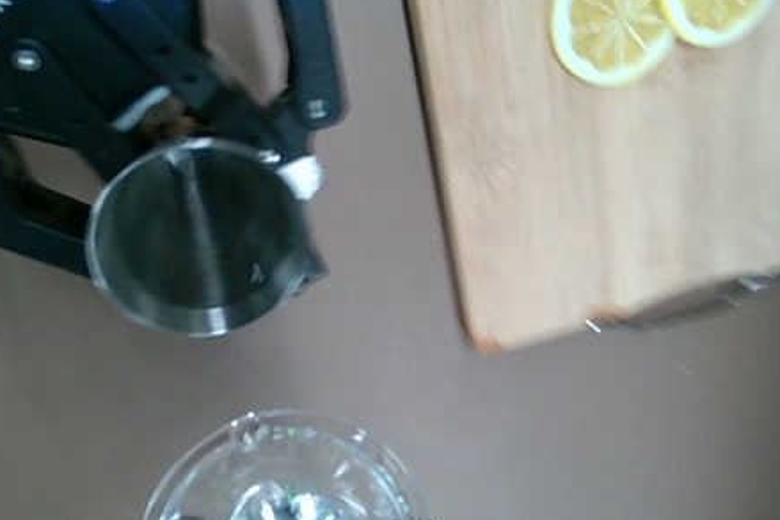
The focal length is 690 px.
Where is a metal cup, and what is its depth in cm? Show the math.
Pixel: (198, 244)
Edge pixels: (107, 295), (286, 183)
Size in pixels = sqrt((286 - 107)**2 + (295 - 183)**2) = 211 px
Physical size ~ 5.2 cm
Distance = focal length * physical size / size in pixels = 690 * 5.2 / 211 = 17.0 cm
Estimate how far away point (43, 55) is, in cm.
14.5
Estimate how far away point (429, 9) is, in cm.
27.2
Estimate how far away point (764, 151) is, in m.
0.323
